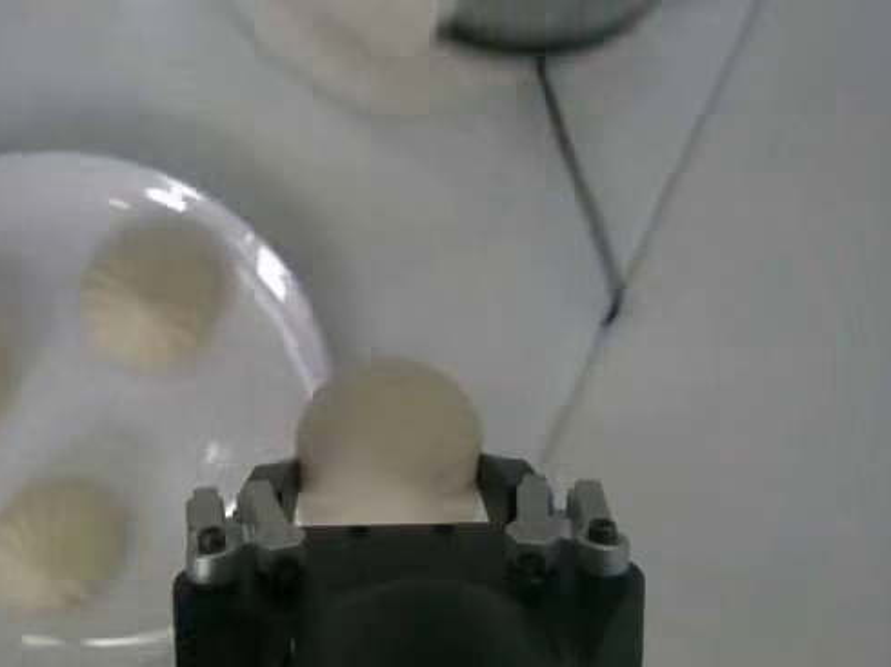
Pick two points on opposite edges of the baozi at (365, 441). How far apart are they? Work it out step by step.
Actual span ≈ 7.3 cm
Endpoints: (297, 441), (482, 441)
Span in the image = 482 − 297 = 185 px
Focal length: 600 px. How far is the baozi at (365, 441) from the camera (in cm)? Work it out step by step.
Distance = focal length × actual span ÷ span in the image = 600 × 7.3 ÷ 185 = 23.7 cm
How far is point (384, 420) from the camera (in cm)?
23.4
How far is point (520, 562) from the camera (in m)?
0.149
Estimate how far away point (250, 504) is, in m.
0.176
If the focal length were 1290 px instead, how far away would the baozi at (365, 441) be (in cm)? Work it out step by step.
Distance = focal length × actual span ÷ span in the image = 1290 × 7.3 ÷ 185 = 50.9 cm
